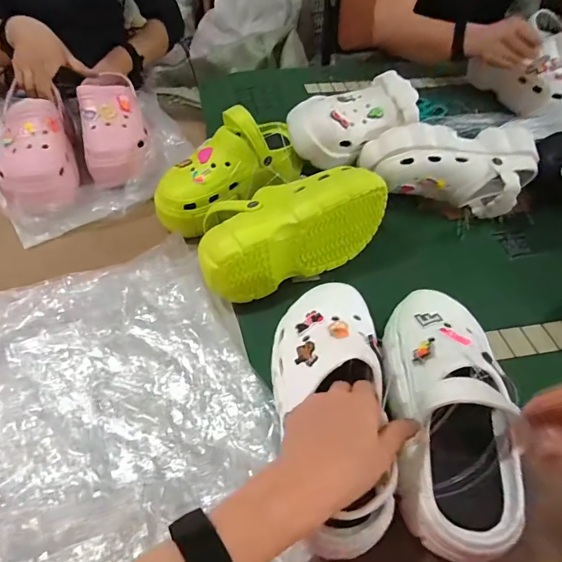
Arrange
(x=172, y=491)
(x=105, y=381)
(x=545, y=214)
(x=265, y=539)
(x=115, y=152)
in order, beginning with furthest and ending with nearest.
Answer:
(x=545, y=214) > (x=115, y=152) > (x=105, y=381) > (x=172, y=491) > (x=265, y=539)

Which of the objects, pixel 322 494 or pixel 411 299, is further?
pixel 411 299

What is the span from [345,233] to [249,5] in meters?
2.392

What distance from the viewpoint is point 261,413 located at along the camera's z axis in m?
0.436

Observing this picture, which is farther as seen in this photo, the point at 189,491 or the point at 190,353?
the point at 190,353

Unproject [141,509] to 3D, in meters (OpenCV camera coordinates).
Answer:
(-0.129, 0.212, 0.379)

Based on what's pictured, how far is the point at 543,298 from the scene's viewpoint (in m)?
0.607

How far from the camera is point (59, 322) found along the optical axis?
487mm

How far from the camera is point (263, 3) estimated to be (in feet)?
7.734

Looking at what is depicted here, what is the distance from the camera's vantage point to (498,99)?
38.09 inches

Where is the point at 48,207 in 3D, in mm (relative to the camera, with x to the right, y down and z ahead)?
(-338, -108, 591)

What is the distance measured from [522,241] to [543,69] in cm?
45.6

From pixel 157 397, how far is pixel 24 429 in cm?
13.3

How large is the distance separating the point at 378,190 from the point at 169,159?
0.325 metres

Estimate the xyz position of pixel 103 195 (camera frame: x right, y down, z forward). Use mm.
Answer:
(-273, -131, 627)

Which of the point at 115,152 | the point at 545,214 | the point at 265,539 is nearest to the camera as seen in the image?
the point at 265,539

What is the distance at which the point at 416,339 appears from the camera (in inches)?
16.25

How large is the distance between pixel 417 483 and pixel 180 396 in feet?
0.822

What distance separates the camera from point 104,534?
366 mm

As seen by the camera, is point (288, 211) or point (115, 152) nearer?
point (288, 211)

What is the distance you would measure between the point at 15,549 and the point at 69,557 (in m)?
0.045

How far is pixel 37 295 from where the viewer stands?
496 millimetres

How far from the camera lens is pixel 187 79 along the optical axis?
1.235m
